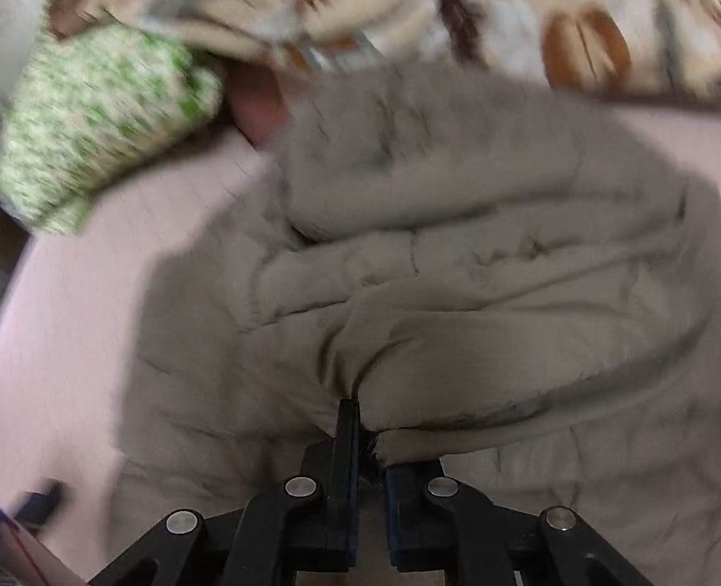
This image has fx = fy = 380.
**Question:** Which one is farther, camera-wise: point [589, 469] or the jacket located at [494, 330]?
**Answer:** That's point [589, 469].

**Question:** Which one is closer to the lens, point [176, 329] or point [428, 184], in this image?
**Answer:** It's point [428, 184].

